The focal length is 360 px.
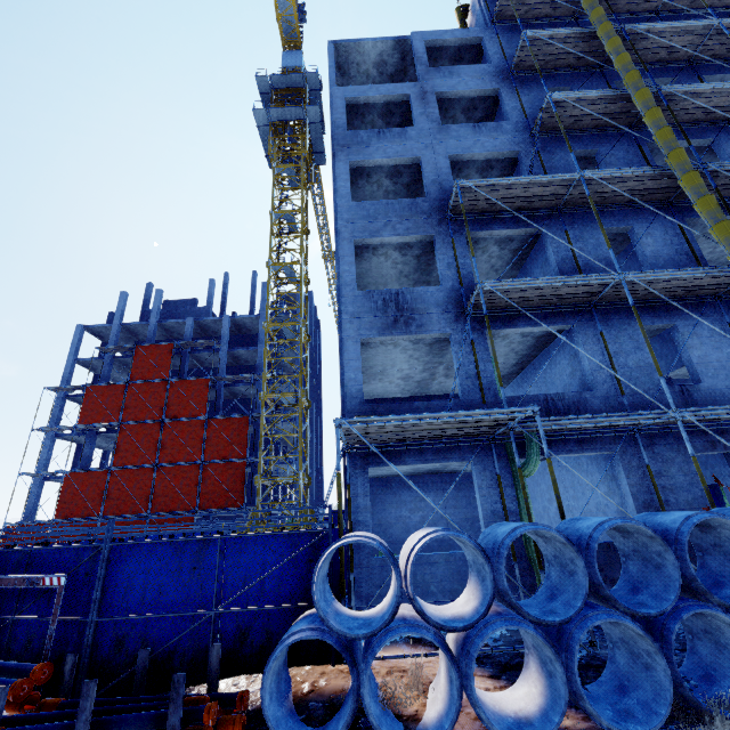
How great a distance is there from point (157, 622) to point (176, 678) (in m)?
2.16

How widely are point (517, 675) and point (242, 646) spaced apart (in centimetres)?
437

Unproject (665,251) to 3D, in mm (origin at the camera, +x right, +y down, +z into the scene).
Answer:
(10441, -3943, 12680)

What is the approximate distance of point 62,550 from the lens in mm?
6824

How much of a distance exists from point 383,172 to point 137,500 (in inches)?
1255

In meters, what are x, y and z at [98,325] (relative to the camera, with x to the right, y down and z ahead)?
(-29.21, -4.32, 40.03)

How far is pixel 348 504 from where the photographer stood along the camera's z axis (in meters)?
9.49

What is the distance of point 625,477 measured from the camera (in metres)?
9.85

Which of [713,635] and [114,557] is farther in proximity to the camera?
[114,557]

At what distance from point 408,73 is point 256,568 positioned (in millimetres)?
23642

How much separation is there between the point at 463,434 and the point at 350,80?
66.2ft

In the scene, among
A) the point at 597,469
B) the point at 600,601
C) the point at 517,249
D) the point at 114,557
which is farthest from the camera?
the point at 517,249

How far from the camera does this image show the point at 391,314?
11938mm

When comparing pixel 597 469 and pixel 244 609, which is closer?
pixel 244 609

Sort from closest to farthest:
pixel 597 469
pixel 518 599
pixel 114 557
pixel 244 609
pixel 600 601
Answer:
pixel 600 601 < pixel 244 609 < pixel 114 557 < pixel 518 599 < pixel 597 469

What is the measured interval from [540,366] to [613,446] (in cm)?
534

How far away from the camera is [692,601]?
189 inches

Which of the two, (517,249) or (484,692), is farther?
(517,249)

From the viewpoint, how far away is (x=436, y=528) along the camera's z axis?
5.45 metres

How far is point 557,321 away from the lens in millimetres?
11719

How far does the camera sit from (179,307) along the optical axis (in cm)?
4994

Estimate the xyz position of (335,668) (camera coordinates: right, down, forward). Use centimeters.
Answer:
(-45, 470, 564)

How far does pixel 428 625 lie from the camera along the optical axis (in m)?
4.79
